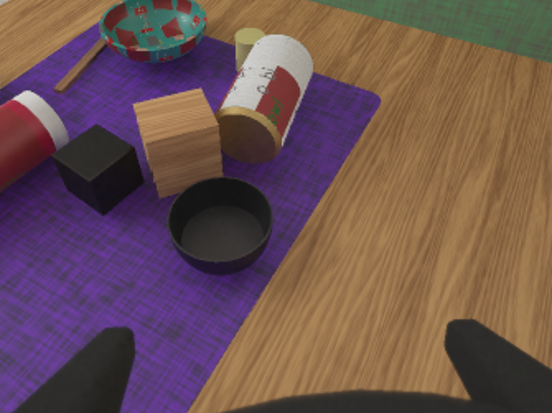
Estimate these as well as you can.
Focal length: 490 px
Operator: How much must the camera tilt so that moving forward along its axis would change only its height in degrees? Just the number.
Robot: 38
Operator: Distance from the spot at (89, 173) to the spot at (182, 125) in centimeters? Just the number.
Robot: 8.0
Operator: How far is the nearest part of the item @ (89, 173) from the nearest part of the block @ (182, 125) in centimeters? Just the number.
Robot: 0.8
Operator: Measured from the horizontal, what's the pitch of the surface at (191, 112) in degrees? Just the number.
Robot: 0
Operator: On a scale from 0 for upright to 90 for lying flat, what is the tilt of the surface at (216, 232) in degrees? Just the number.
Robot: 90
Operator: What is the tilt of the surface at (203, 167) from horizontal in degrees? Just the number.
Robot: 90
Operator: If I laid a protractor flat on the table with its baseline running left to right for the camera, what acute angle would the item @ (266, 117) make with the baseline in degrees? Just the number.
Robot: 73
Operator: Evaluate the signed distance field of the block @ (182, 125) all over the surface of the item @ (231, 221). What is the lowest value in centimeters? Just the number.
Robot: 2.0
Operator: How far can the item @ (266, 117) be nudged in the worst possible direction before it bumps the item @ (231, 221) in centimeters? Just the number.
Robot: 4.2
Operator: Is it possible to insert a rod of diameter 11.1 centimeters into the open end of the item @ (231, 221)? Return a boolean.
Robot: False
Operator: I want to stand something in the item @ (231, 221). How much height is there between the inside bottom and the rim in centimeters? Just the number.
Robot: 2.9
